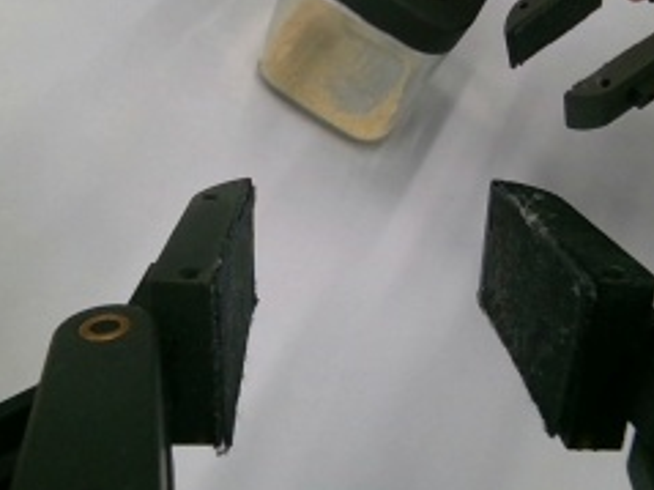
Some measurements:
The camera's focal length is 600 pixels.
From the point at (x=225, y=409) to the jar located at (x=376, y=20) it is 17.4 cm.
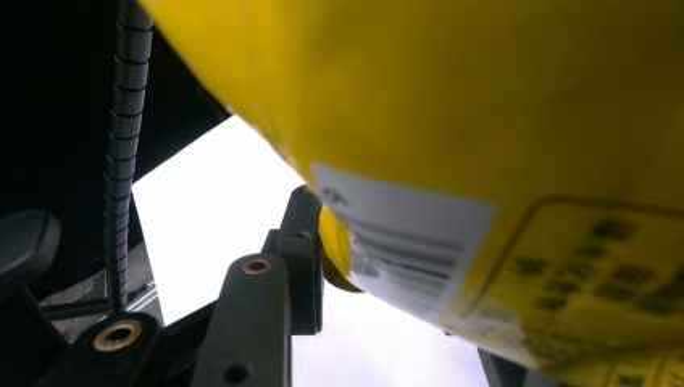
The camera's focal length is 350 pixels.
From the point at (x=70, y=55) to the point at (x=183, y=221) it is 72.7 cm.
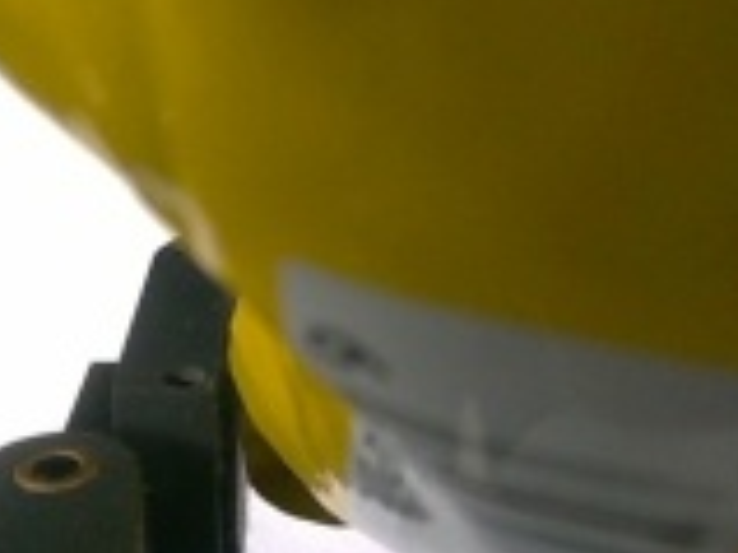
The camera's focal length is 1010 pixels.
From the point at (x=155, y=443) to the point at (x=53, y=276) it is 24.2 cm.
